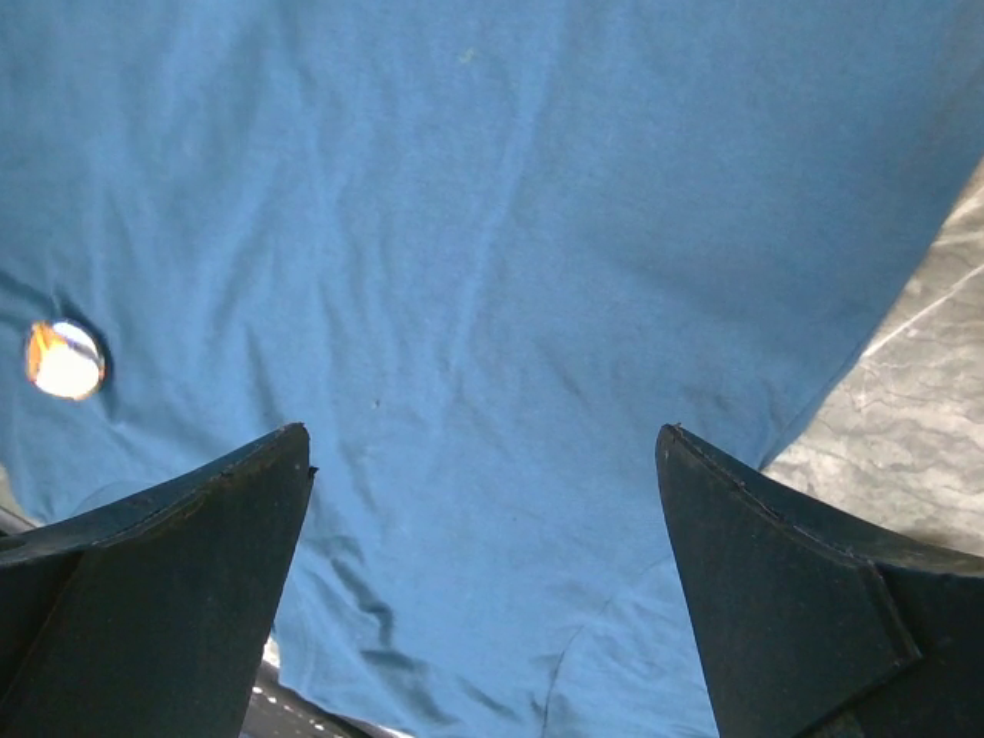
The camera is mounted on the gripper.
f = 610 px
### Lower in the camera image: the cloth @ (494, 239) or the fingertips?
The fingertips.

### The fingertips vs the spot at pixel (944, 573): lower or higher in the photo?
Higher.

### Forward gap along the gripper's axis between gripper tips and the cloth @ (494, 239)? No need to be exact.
Approximately 11 centimeters.

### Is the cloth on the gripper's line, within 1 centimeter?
nope

